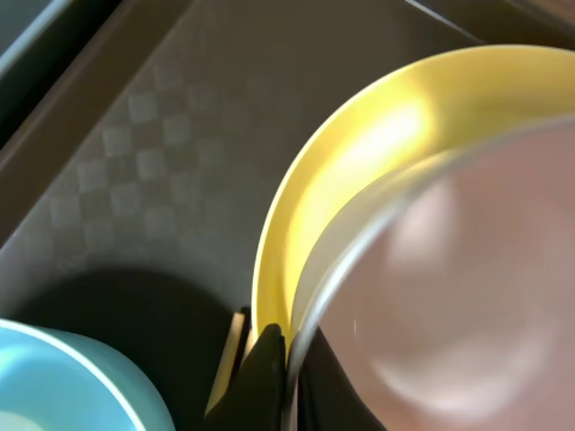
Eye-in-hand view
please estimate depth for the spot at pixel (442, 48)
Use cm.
16.4 cm
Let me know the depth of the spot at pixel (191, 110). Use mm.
163 mm
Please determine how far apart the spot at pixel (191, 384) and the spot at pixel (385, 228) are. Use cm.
9.3 cm
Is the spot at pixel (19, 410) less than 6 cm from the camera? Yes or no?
no
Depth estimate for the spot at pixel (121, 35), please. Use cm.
16.3 cm
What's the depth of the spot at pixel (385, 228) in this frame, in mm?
128 mm
